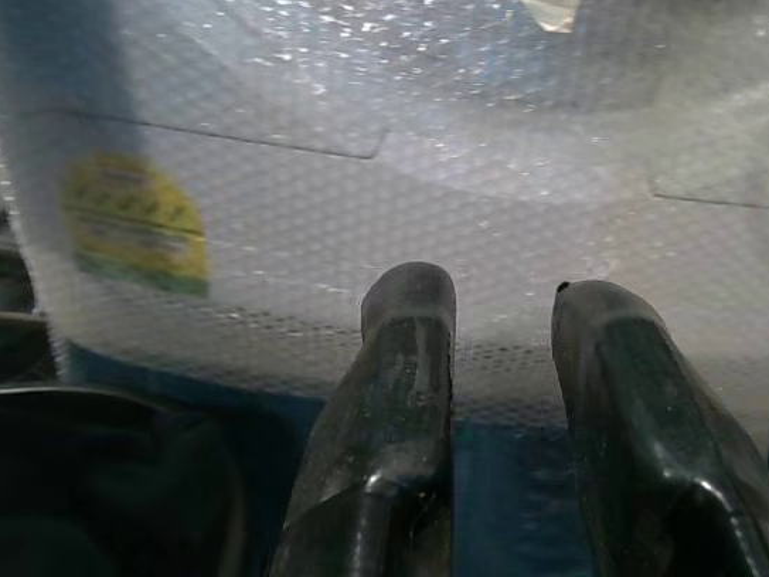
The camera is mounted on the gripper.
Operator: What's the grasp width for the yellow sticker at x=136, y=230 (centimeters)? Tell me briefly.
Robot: To grasp the yellow sticker at x=136, y=230, the gripper must open about 7.8 centimeters.
